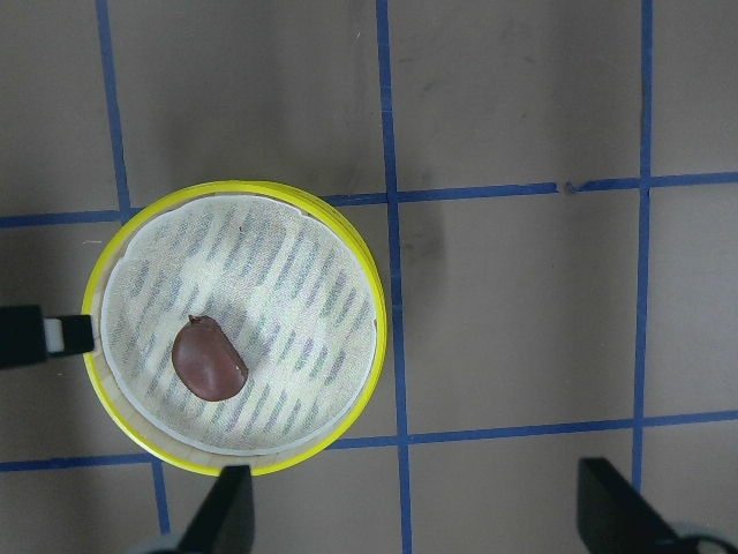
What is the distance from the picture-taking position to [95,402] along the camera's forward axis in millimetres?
515

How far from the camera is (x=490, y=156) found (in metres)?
0.491

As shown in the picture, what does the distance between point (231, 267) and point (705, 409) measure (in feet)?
1.595

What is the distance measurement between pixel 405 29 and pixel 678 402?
0.450 meters

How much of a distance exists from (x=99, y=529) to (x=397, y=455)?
311mm

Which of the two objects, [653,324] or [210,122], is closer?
[210,122]

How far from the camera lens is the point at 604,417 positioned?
0.537m

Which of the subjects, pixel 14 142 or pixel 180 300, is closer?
pixel 180 300

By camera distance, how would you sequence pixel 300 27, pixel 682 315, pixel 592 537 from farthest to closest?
pixel 682 315, pixel 300 27, pixel 592 537

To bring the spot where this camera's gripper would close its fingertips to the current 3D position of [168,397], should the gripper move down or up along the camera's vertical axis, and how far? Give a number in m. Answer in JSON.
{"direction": "down", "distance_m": 0.039}

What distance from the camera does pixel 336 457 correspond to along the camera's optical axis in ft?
1.750

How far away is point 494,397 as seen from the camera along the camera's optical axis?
0.529 meters

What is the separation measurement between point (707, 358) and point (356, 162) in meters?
0.398

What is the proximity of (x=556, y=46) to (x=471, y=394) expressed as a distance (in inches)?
13.13

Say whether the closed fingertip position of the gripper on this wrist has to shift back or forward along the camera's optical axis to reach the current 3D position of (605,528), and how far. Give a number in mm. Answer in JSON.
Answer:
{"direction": "back", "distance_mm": 33}

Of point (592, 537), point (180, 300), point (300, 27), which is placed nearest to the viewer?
point (592, 537)

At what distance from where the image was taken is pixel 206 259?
41.0cm

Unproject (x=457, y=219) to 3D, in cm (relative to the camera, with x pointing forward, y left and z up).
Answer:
(49.9, -7.6, 5.0)

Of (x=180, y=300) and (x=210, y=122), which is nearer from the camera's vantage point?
(x=180, y=300)

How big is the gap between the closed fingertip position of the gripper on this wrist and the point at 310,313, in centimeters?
27.0

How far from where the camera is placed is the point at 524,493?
54.7 cm

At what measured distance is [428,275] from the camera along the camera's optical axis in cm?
50.7

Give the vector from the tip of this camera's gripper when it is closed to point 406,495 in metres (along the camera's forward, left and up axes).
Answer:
(0.383, -0.020, -0.166)

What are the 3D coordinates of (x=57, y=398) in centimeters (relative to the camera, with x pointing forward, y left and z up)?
(51.3, 30.8, -12.1)

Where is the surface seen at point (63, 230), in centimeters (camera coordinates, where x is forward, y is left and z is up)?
(48.7, 28.6, 4.0)

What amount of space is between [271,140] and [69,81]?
0.598 ft

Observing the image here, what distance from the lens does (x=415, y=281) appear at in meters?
0.507
